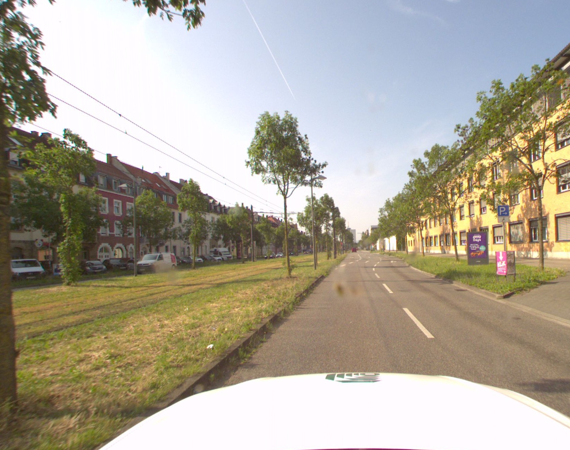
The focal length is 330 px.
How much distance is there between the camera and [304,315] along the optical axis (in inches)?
303

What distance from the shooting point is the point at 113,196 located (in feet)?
179

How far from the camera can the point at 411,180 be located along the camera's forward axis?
27997mm

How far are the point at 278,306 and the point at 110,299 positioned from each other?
8042 mm

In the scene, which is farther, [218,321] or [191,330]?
[218,321]

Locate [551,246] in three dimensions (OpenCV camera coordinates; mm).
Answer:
(20393, 1504, 21970)

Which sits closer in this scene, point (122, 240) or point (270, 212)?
point (270, 212)

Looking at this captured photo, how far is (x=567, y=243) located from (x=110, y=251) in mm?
55116

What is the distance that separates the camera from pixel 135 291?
52.9 feet

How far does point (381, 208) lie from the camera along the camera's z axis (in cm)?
5362

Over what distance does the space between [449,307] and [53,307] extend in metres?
12.2

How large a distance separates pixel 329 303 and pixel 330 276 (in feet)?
31.2

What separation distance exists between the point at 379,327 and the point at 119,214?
55.8 meters

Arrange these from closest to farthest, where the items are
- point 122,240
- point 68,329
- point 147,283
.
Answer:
point 68,329
point 147,283
point 122,240

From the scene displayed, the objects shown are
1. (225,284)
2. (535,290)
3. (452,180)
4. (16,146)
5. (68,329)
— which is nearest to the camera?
(16,146)

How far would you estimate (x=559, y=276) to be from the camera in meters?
12.0

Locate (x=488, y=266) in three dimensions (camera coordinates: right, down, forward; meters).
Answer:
(12.78, 2.52, 18.72)

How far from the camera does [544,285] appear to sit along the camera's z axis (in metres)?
10.1

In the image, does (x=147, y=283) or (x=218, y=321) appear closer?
(x=218, y=321)

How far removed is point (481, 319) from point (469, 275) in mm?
7989

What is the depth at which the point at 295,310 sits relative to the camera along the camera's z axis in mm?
8403

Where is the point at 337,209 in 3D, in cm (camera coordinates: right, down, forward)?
(694, -191, 4175)

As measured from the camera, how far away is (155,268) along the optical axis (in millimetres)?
35123
